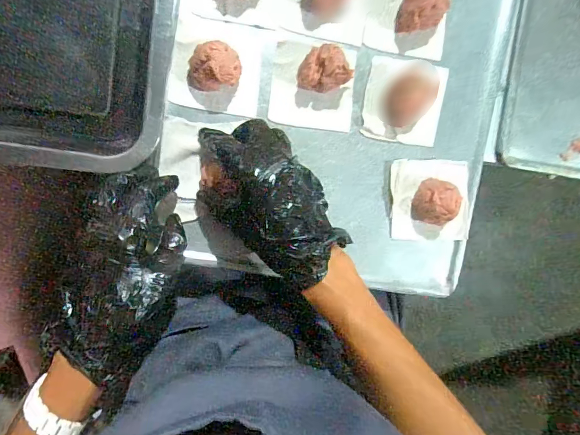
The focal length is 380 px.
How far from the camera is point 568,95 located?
1.370ft

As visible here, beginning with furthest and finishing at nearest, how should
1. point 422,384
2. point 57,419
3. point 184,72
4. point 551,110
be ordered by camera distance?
1. point 551,110
2. point 184,72
3. point 422,384
4. point 57,419

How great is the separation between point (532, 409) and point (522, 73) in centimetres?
92.0

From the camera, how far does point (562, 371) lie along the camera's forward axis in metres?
0.97

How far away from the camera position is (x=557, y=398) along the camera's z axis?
3.192 ft

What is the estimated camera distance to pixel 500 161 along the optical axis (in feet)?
1.35

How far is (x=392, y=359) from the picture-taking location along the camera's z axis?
0.29m

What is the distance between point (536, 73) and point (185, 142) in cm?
35.6

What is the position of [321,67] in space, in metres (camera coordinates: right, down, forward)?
(0.027, -0.132, 0.335)

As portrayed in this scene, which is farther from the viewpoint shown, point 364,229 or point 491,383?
point 491,383

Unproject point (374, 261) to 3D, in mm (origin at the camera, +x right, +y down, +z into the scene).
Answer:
(84, 44, 389)

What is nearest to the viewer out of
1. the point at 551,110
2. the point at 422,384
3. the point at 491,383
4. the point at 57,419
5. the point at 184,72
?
the point at 57,419

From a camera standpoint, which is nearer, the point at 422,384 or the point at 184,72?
the point at 422,384

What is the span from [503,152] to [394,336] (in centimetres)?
23.8

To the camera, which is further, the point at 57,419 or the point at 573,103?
the point at 573,103

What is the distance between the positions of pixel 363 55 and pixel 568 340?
3.490 ft

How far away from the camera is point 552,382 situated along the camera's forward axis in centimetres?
98.5

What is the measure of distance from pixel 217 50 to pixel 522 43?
1.012ft

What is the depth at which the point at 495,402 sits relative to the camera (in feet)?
3.49

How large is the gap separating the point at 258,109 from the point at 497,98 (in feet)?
0.80

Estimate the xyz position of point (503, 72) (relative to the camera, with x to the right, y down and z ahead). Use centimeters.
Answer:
(21.2, -14.5, 39.9)

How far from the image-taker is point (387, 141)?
1.259 feet

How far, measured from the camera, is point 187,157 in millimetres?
341
